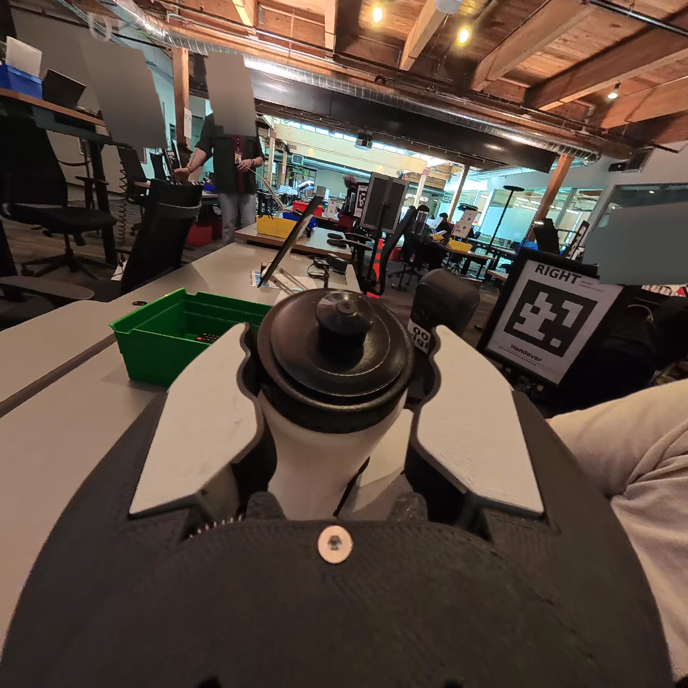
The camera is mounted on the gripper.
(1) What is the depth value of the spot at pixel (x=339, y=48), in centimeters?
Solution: approx. 465.2 centimeters
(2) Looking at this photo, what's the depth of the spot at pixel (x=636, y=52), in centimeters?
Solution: approx. 327.8 centimeters
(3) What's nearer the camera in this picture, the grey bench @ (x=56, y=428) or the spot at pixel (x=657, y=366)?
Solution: the grey bench @ (x=56, y=428)
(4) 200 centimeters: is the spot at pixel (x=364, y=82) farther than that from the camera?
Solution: yes
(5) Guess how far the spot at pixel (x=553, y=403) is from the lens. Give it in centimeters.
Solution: approx. 106.1 centimeters
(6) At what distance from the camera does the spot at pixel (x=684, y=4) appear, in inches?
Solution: approx. 104.4 inches
